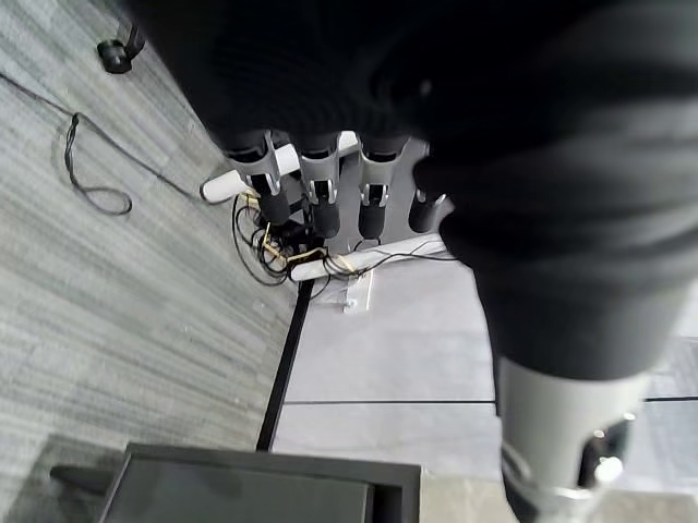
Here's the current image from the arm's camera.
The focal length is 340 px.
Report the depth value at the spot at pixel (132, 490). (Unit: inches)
Its depth is about 14.7 inches.
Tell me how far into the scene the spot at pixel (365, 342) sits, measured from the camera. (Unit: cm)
87.0 centimeters, roughly.
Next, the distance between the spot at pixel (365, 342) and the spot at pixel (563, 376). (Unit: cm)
81.1 centimeters or so.
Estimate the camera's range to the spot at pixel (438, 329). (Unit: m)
0.809 meters or so.
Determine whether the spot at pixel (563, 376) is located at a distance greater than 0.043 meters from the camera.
yep
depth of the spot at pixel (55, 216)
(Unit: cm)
It's about 54.2 centimeters away.
